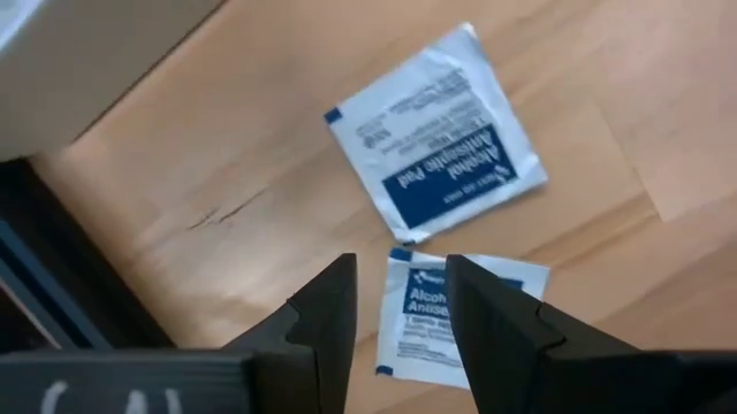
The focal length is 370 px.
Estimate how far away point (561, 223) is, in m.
0.110
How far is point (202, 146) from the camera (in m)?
0.122
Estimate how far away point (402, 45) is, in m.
0.104
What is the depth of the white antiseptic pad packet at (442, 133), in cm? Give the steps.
True size: about 4.8 cm
Opposite edges: (359, 176), (507, 101)
Size in pixels = sqrt((507 - 359)^2 + (176 - 101)^2) = 166 px
Depth = focal length * true size / size in pixels = 370 * 4.8 / 166 = 10.7 cm
